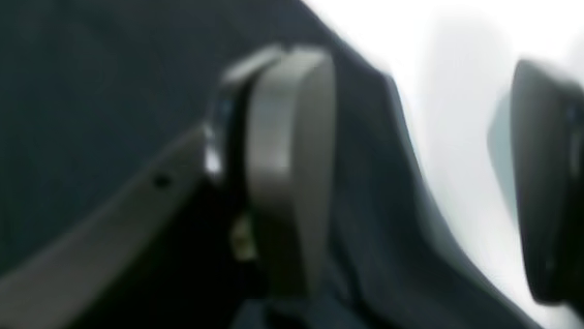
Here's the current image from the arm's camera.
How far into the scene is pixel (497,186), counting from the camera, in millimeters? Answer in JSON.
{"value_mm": 162}

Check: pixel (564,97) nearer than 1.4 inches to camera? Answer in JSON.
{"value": false}

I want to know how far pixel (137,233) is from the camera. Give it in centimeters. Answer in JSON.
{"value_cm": 7.7}

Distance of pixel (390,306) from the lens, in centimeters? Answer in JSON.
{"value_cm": 19.2}

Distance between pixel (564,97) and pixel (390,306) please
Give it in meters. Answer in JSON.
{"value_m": 0.125}

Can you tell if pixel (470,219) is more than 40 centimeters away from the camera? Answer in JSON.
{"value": false}

